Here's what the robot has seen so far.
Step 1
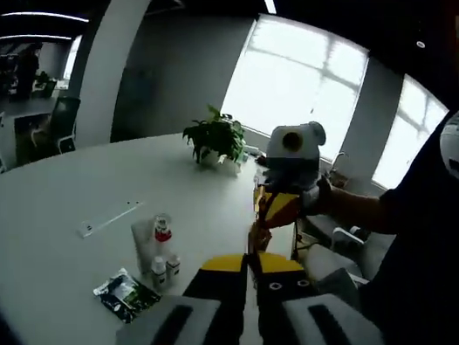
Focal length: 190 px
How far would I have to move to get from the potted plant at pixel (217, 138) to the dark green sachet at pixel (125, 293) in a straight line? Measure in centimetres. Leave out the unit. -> 91.9
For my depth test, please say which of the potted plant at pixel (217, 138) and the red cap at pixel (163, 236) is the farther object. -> potted plant
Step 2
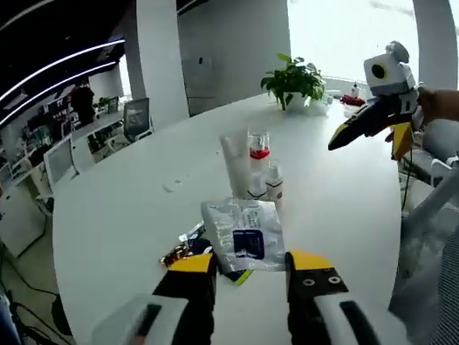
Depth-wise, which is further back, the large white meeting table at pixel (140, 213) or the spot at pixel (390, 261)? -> large white meeting table at pixel (140, 213)
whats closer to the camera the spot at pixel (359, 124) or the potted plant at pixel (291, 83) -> spot at pixel (359, 124)
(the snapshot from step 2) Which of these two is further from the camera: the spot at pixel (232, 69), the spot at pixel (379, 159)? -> spot at pixel (232, 69)
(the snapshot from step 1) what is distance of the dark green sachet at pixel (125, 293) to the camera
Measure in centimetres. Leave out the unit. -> 30.5
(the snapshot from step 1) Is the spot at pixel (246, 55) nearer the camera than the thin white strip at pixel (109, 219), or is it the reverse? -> thin white strip at pixel (109, 219)
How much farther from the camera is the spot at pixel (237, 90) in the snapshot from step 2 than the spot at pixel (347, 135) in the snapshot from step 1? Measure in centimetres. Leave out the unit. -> 85.2
